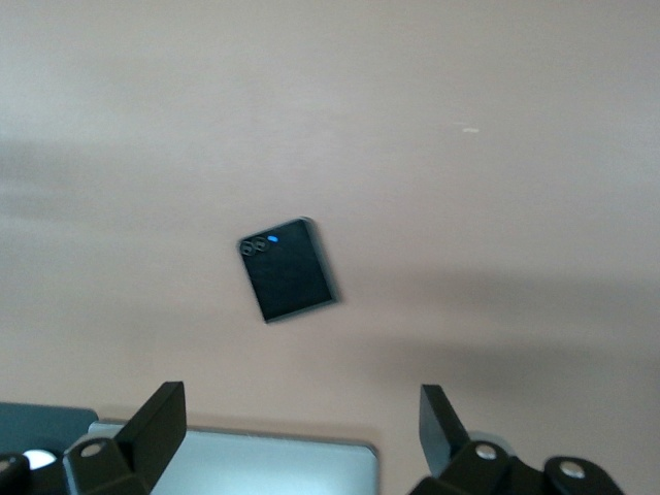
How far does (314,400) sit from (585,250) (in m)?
0.274

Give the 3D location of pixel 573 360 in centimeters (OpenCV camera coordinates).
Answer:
(20.8, 9.6, 34.0)

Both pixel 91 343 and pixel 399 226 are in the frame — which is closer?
pixel 399 226

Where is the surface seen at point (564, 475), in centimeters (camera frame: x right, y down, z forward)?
(5.5, 5.4, 9.4)

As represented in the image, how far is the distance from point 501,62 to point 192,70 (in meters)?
0.268

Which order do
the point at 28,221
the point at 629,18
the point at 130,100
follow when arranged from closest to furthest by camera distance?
the point at 629,18 → the point at 130,100 → the point at 28,221

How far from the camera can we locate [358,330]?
14.41 inches

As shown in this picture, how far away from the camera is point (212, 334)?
1.271 ft

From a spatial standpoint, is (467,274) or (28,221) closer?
(467,274)

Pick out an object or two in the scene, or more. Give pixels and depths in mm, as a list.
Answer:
- shut silver laptop (227, 465): 393 mm
- small square black folded phone (286, 269): 363 mm

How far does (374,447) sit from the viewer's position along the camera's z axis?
37.7 cm

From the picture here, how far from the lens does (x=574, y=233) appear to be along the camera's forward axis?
328 millimetres

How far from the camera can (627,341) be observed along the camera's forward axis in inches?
13.07

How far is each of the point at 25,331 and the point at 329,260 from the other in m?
0.338

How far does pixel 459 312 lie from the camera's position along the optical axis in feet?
1.149

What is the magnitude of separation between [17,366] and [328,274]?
0.358 m

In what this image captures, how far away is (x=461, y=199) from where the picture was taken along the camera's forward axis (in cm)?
33.8

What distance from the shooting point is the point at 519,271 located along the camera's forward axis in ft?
1.110
